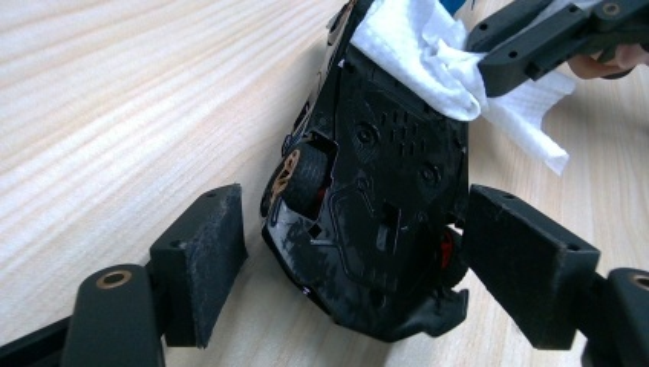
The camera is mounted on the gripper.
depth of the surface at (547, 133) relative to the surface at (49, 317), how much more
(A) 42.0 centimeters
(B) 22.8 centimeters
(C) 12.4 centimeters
(C)
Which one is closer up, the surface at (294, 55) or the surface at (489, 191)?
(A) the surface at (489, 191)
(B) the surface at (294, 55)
(A)
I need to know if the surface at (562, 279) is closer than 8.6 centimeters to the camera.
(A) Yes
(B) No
(A)
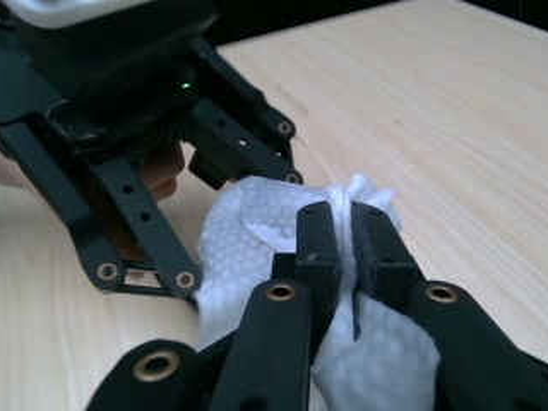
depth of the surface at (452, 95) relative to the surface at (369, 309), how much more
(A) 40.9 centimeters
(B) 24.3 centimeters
(B)
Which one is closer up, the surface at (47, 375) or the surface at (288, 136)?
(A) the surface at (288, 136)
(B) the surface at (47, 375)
(A)
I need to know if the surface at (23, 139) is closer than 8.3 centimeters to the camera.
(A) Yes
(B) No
(B)
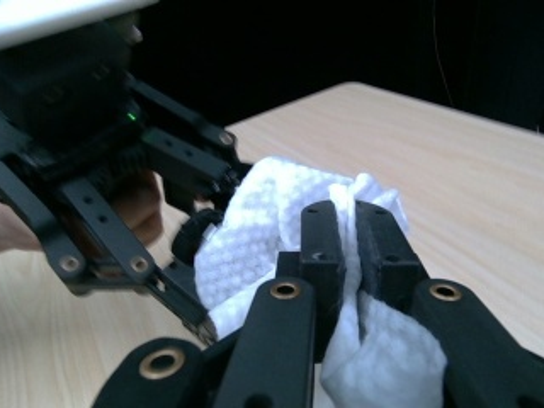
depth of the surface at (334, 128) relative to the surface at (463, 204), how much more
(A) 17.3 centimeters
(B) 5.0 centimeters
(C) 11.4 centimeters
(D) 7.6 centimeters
(A)
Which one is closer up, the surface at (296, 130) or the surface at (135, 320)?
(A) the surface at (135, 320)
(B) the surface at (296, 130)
(A)
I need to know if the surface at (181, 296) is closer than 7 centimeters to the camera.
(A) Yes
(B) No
(B)
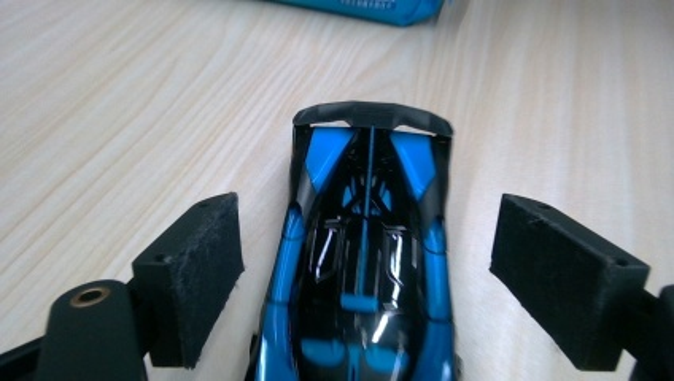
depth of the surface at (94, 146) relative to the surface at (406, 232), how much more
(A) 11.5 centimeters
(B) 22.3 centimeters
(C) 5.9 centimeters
(C)
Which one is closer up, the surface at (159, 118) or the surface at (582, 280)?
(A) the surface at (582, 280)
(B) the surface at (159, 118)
(A)
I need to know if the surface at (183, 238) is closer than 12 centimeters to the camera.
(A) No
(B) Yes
(B)
